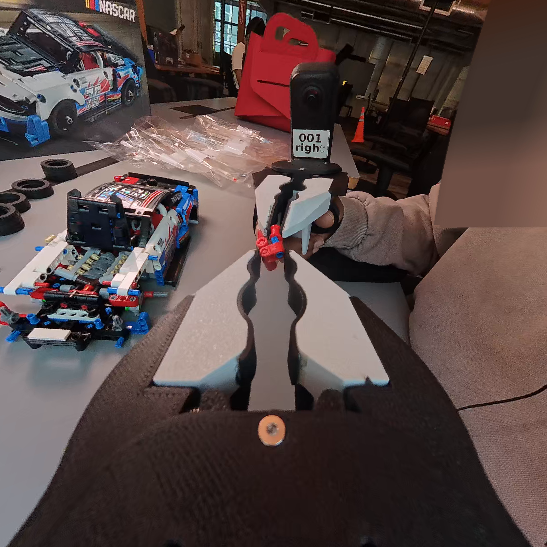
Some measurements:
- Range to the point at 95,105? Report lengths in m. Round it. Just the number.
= 0.48
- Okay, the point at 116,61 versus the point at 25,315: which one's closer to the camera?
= point at 25,315
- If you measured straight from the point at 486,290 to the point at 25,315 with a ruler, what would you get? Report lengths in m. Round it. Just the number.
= 0.41
